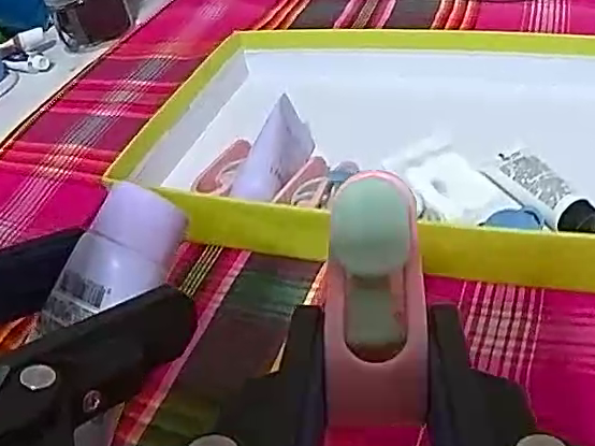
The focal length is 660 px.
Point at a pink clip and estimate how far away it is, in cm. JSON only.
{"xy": [379, 388], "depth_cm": 10.6}
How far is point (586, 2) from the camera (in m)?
0.464
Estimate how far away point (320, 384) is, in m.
0.099
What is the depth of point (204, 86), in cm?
38.4
